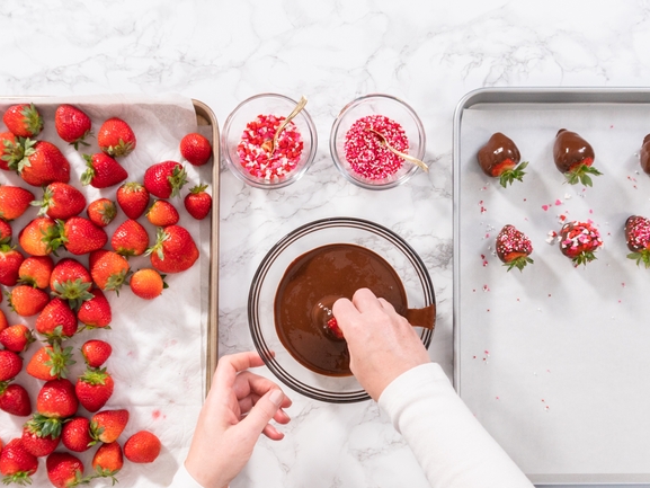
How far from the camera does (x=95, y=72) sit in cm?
104

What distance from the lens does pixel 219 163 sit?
0.98 metres

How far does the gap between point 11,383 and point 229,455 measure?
429 mm

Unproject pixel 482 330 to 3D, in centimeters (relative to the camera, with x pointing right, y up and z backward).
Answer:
(26, -14, -99)

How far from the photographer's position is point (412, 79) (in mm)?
1047

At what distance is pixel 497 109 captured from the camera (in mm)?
1008

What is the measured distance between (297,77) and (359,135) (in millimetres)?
173

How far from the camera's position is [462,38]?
1.06 m

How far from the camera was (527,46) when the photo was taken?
106 cm

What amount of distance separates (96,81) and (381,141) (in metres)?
0.50

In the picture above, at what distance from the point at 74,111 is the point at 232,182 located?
268 millimetres

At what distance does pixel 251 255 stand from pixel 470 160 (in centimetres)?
39

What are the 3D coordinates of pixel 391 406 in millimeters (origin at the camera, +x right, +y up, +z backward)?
(84, -205, -765)

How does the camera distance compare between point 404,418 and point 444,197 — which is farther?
point 444,197

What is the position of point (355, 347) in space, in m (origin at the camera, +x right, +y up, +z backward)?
(0.04, -0.14, -0.81)

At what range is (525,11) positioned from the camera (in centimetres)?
107

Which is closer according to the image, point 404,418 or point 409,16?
point 404,418

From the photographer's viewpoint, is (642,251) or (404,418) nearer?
(404,418)

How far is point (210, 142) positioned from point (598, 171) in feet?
2.04

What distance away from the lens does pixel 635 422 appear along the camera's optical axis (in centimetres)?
100

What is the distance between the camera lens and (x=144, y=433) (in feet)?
3.11
